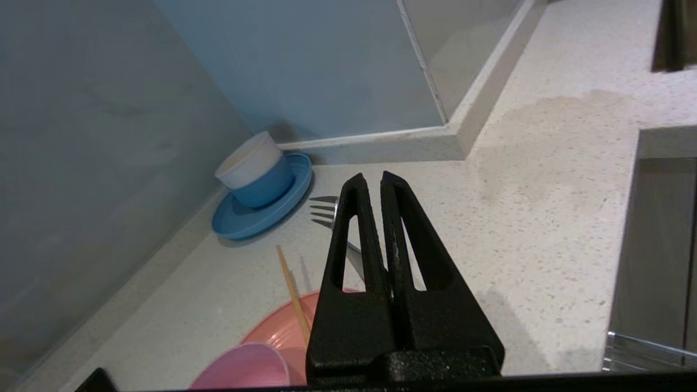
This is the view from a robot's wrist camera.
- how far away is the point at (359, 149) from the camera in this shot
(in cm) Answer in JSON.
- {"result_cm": 55.7}
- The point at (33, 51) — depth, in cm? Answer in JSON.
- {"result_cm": 50.4}
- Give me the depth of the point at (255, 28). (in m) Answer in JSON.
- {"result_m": 0.511}
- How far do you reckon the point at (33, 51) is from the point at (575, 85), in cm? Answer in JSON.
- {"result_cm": 75.6}
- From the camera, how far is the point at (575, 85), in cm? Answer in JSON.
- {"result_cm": 46.2}
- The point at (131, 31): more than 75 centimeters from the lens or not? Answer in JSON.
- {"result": false}
